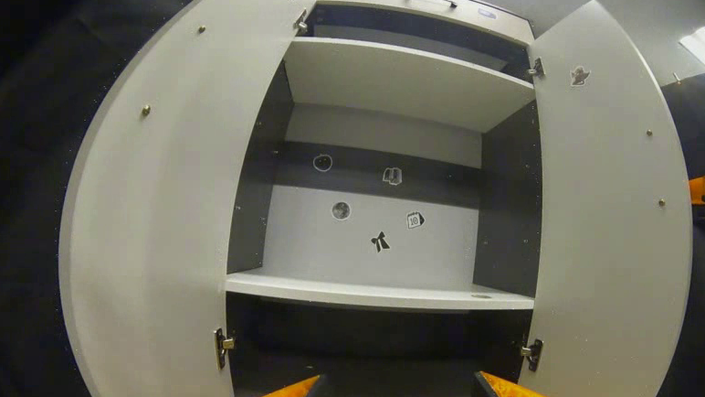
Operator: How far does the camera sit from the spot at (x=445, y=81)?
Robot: 50.9cm
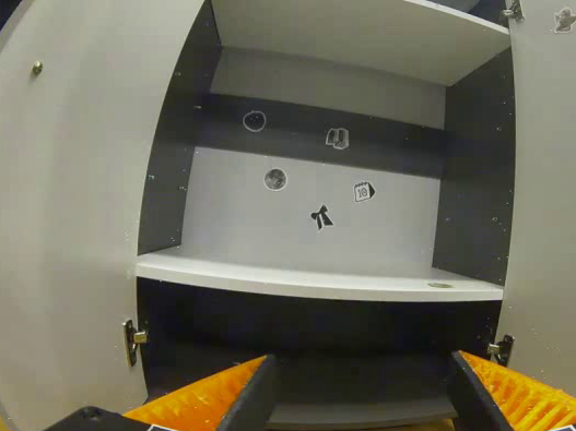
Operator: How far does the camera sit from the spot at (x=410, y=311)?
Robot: 63.2cm
